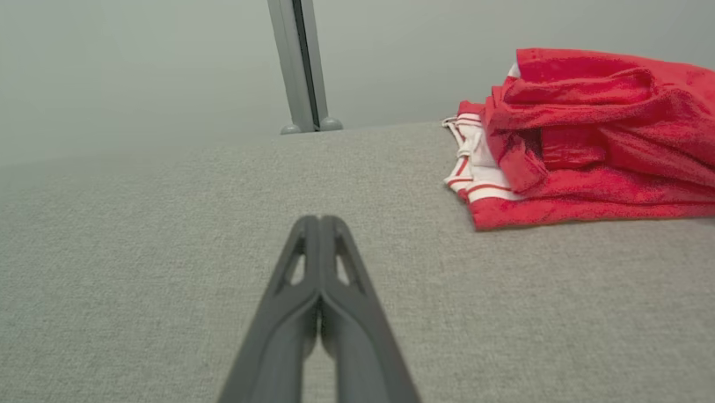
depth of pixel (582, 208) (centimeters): 28
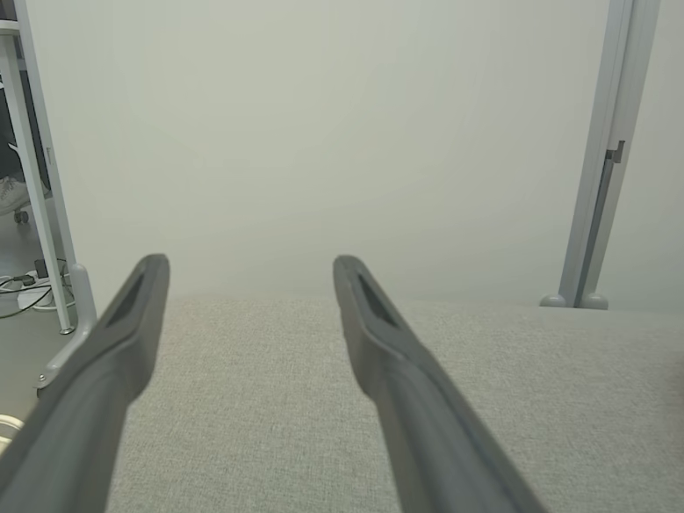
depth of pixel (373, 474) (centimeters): 29
